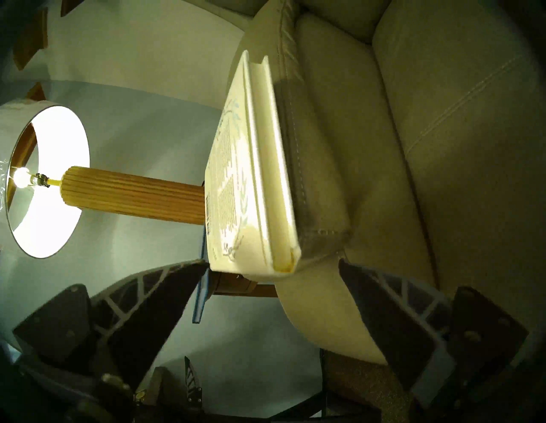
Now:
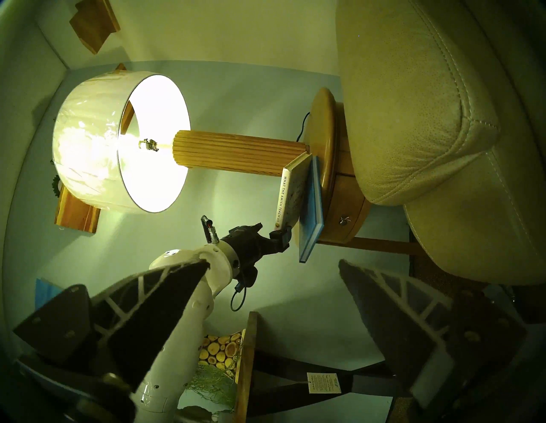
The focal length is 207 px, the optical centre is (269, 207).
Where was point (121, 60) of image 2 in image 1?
[42, 77]
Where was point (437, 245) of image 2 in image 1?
[304, 324]
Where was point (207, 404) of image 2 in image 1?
out of view
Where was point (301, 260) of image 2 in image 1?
[195, 321]
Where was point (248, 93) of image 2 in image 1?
[162, 126]
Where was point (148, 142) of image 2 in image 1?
[39, 177]
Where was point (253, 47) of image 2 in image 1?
[173, 81]
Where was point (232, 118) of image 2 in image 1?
[141, 150]
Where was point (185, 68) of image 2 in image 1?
[100, 93]
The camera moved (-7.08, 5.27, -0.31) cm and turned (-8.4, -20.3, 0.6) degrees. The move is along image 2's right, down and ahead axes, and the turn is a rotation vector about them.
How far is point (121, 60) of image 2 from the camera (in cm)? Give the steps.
Match in image 1: (42, 77)
Lens distortion: too large to triangulate
Estimated depth ≈ 118.4 cm
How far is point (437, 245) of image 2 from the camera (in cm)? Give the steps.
Match in image 1: (304, 324)
Lens distortion: too large to triangulate
Estimated depth ≈ 20.4 cm
